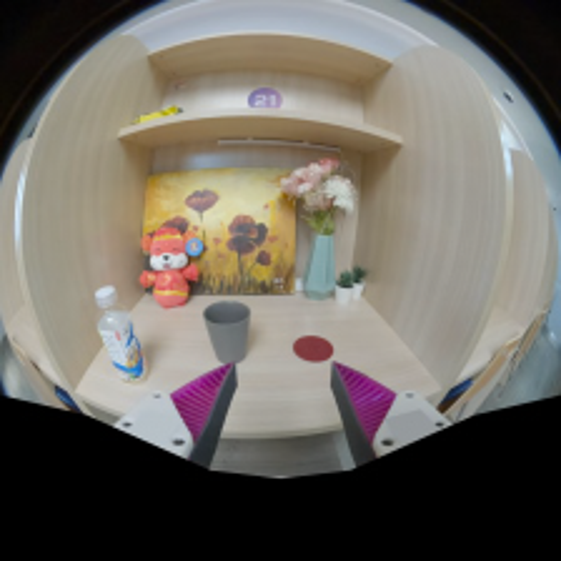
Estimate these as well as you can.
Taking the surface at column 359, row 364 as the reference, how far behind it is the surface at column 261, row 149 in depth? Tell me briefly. 178 millimeters.
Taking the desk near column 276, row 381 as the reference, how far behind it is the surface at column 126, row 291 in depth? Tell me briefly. 127 millimeters.
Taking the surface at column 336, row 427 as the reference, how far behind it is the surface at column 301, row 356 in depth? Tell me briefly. 121 millimeters.
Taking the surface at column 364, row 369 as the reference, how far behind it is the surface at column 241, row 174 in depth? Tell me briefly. 194 millimeters.
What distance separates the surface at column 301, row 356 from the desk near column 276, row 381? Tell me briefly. 68 millimeters
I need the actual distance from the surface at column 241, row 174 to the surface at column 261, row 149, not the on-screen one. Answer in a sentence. I get 89 millimeters.
